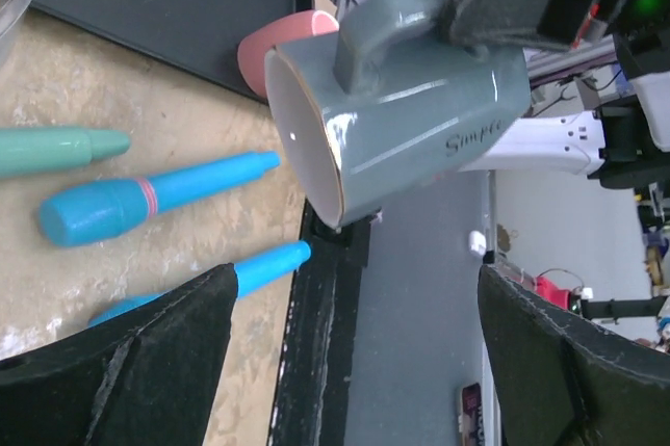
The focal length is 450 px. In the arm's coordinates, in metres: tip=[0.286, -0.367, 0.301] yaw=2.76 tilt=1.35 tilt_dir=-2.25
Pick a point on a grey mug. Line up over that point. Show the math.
Grey mug: pixel (396, 103)
Going straight down, the gripper lands at: (42, 321)
Gap right in the picture ≈ 0.006 m
Gap up in the picture ≈ 0.063 m
Picture right, in the arm's axes = (cos(yaw), sin(yaw)) = (cos(2.76), sin(2.76)) = (-0.928, 0.372)
Picture up, in the arm's axes = (-sin(yaw), cos(yaw)) = (-0.372, -0.928)
Move = gap right · picture right + gap up · picture up = 0.006 · (-0.928, 0.372) + 0.063 · (-0.372, -0.928) = (-0.029, -0.056) m
New position = tip + move = (0.286, -0.367) + (-0.029, -0.056) = (0.257, -0.423) m
Distance to move = √((-0.029)² + (-0.056)²) = 0.063 m
Lined up already (within 0.02 m)? 0.063 ≥ 0.02, so no
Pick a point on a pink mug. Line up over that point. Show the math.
Pink mug: pixel (307, 24)
Going straight down, the gripper lands at: (42, 321)
Gap right in the picture ≈ 0.133 m
Gap up in the picture ≈ 0.301 m
Picture right, in the arm's axes = (cos(yaw), sin(yaw)) = (cos(2.76), sin(2.76)) = (-0.928, 0.372)
Picture up, in the arm's axes = (-sin(yaw), cos(yaw)) = (-0.372, -0.928)
Move = gap right · picture right + gap up · picture up = 0.133 · (-0.928, 0.372) + 0.301 · (-0.372, -0.928) = (-0.235, -0.230) m
New position = tip + move = (0.286, -0.367) + (-0.235, -0.230) = (0.051, -0.597) m
Distance to move = √((-0.235)² + (-0.230)²) = 0.329 m
Lined up already (within 0.02 m)? 0.329 ≥ 0.02, so no
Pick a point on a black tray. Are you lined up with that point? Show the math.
Black tray: pixel (173, 1)
Going straight down, the gripper lands at: (42, 321)
Gap right in the picture ≈ 0.038 m
Gap up in the picture ≈ 0.314 m
Picture right, in the arm's axes = (cos(yaw), sin(yaw)) = (cos(2.76), sin(2.76)) = (-0.928, 0.372)
Picture up, in the arm's axes = (-sin(yaw), cos(yaw)) = (-0.372, -0.928)
Move = gap right · picture right + gap up · picture up = 0.038 · (-0.928, 0.372) + 0.314 · (-0.372, -0.928) = (-0.152, -0.277) m
New position = tip + move = (0.286, -0.367) + (-0.152, -0.277) = (0.134, -0.644) m
Distance to move = √((-0.152)² + (-0.277)²) = 0.316 m
Lined up (within 0.02 m)? 0.316 ≥ 0.02, so no
